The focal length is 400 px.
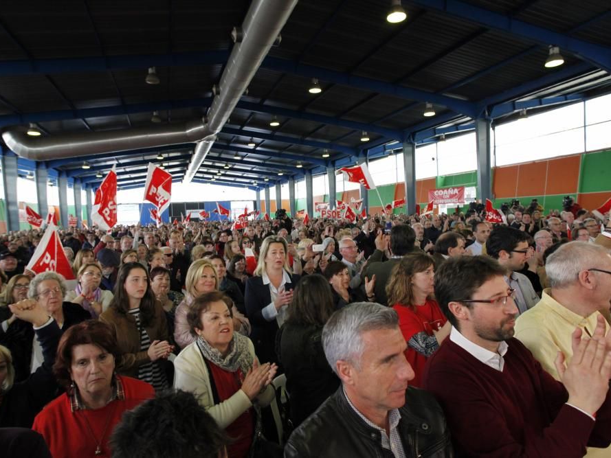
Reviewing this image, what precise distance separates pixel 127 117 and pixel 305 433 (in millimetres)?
20851

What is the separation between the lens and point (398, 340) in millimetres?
1745

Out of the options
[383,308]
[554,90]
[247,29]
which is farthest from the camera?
[554,90]

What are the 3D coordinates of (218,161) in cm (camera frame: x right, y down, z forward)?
(-794, -623, 3678)

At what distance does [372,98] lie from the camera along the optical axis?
58.5 feet

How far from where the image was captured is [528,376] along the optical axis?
77.3 inches

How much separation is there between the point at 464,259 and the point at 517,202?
52.2 feet

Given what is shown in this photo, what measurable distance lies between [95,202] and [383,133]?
16.7 metres

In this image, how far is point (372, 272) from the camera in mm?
4646

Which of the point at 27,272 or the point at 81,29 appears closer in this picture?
the point at 27,272

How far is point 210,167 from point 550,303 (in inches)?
1621

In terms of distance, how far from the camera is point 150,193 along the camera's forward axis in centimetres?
950

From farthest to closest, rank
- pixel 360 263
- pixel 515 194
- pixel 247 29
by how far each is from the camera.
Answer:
pixel 515 194
pixel 247 29
pixel 360 263

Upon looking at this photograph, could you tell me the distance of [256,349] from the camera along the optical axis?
4.31 meters

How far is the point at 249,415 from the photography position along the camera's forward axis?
2584 millimetres

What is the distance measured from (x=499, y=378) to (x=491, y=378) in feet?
0.18

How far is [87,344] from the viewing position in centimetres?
224

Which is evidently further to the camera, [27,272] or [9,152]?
[9,152]

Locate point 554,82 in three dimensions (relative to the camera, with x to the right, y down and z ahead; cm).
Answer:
(858, -508, 1417)

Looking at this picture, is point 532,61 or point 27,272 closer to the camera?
point 27,272

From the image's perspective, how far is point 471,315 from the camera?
1999 millimetres

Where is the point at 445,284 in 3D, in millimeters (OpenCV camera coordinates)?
(732, 291, 2132)

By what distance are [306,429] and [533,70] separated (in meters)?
15.7
